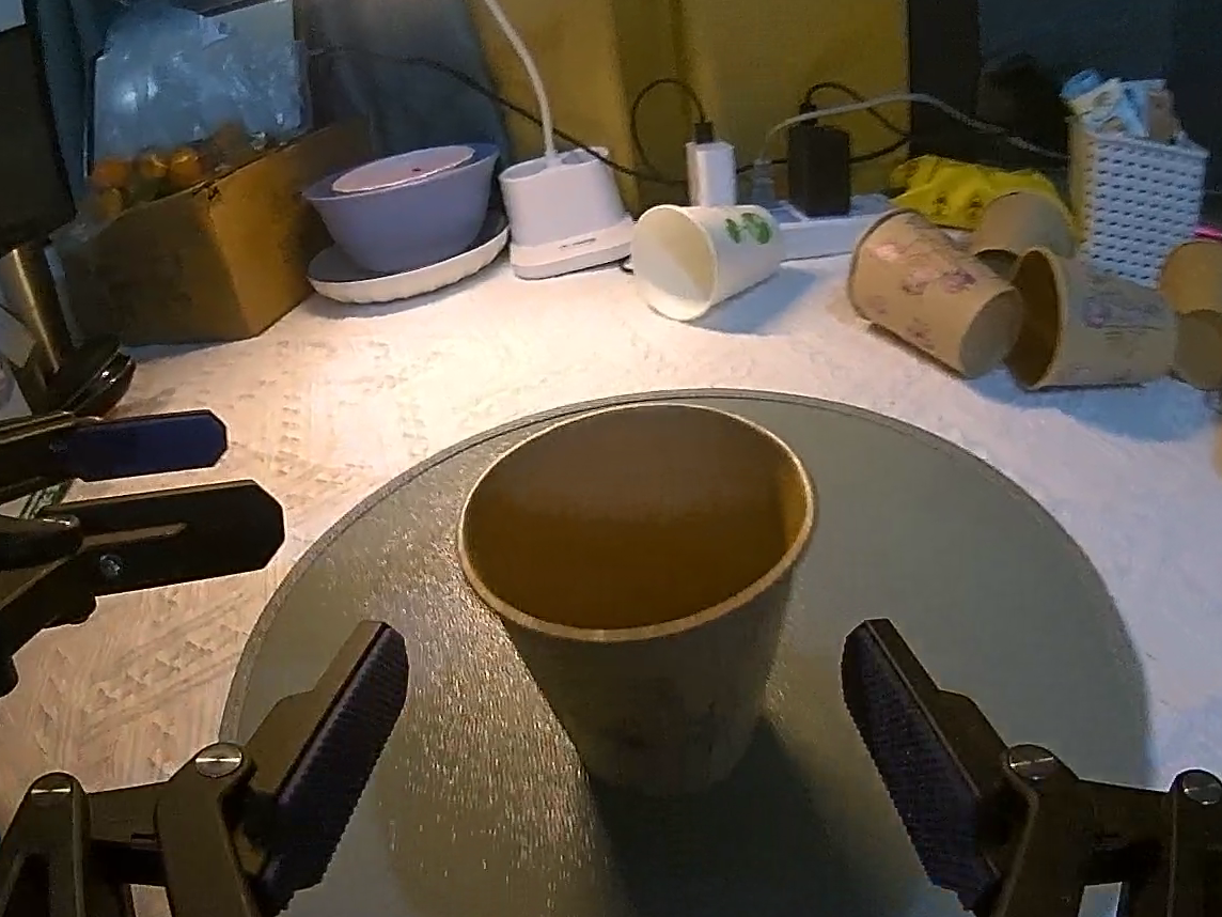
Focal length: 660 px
Q: Which sits closer to the camera, the white cup at pixel x=695, y=257 or the brown paper cup at pixel x=914, y=285, in this frame? Reply in plain English.
A: The brown paper cup is nearer.
Q: wondering how long the white cup at pixel x=695, y=257 is
A rough figure will do. Reply in plain English.
A: Approximately 0.10 metres.
Q: Where along the depth axis is the cardboard box at pixel x=208, y=261, counting from the camera? A rough figure will do. Reply in plain English.
A: 0.42 metres or so.
Q: Next, the distance between the white cup at pixel x=695, y=257 and the white basket at pixel x=1134, y=189. A rough figure will do. Reply in plain English.
A: 0.32 metres
